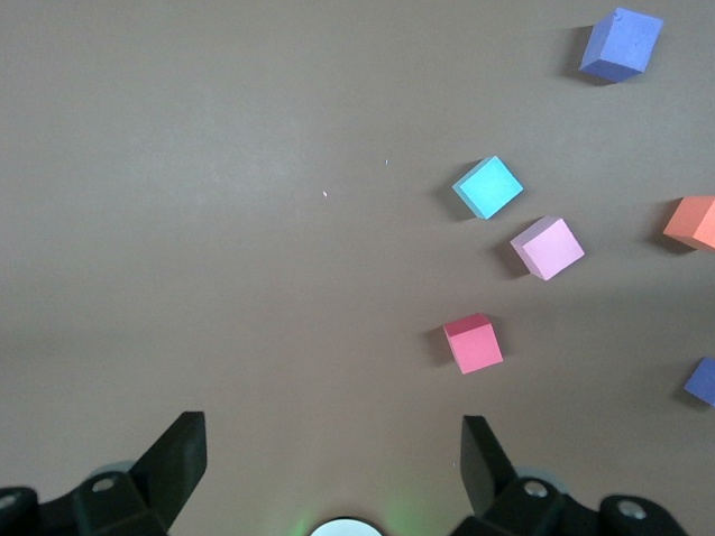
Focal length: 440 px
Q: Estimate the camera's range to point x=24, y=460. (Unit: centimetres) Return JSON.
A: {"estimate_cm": 72.9}
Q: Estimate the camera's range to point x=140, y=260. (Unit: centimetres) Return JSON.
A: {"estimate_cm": 66.5}
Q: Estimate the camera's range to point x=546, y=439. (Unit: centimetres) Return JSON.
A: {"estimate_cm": 69.1}
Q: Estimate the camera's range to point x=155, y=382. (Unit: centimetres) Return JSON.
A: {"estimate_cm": 69.8}
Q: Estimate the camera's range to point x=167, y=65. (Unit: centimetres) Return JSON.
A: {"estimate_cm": 61.6}
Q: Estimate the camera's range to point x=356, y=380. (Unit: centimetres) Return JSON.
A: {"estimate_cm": 68.5}
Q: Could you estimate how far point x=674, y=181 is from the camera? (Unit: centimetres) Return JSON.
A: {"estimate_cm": 61.9}
